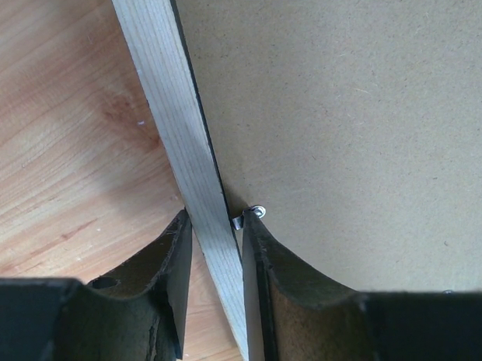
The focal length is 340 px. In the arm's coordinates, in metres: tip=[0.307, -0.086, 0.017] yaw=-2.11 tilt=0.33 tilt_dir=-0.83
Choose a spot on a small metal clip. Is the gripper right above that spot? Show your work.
Small metal clip: pixel (235, 223)
Going straight down, the gripper lands at: (217, 217)
Gap right in the picture ≈ 0.009 m
Gap up in the picture ≈ -0.005 m
Picture right, in the arm's axes = (cos(yaw), sin(yaw)) = (cos(-2.11), sin(-2.11)) = (-0.513, -0.858)
Picture up, in the arm's axes = (-sin(yaw), cos(yaw)) = (0.858, -0.513)
Move = gap right × picture right + gap up × picture up = 0.009 × (-0.513, -0.858) + (-0.005) × (0.858, -0.513) = (-0.009, -0.005) m
New position = tip + move = (0.307, -0.086) + (-0.009, -0.005) = (0.298, -0.091) m
Distance to move = √((-0.009)² + (-0.005)²) = 0.010 m
Lined up (within 0.02 m)? 0.010 < 0.02, so yes
